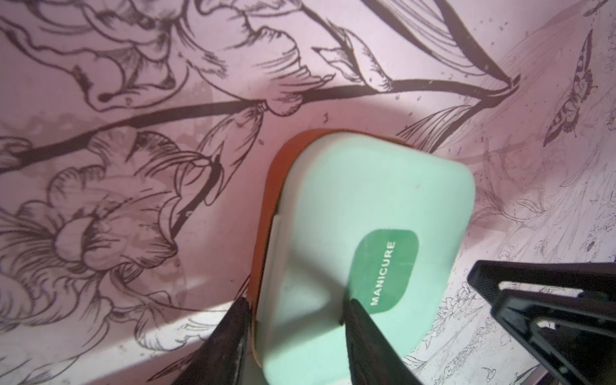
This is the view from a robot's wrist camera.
closer: the surface at (457, 352) or the surface at (506, 23): The surface at (506, 23).
the surface at (239, 84) to the surface at (320, 195) dist: 5.0cm.
camera depth of the surface at (61, 230): 7.1cm.
proximity winner the surface at (175, 226) vs the surface at (487, 263): The surface at (175, 226).
camera-to-surface at (239, 84) distance: 8.2cm.
the surface at (457, 352) distance from the surface at (506, 23): 27.0cm.
the surface at (320, 195) observed depth: 7.4cm.
